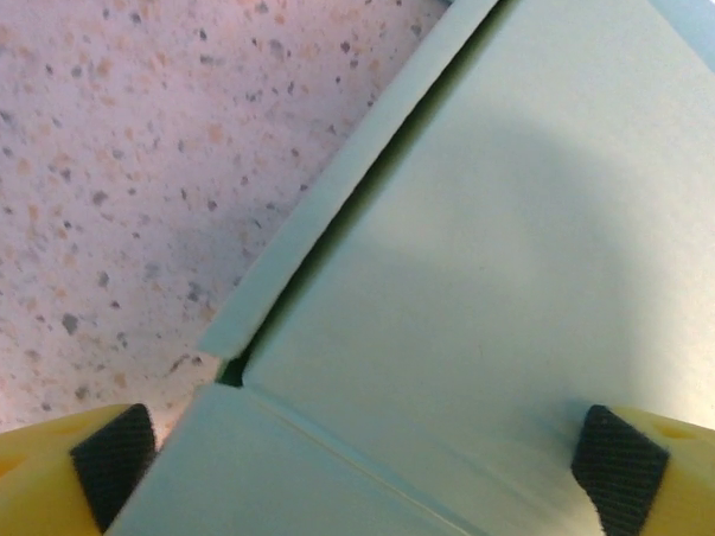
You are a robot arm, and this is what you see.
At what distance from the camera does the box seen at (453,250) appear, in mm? I'd say 91 mm.
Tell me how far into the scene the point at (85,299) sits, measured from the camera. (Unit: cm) Depth: 10.3 cm.
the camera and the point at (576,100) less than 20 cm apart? Yes.
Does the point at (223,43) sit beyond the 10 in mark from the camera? No.
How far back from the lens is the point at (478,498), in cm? Its depth is about 9.6 cm.
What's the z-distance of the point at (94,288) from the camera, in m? 0.103 m from the camera.
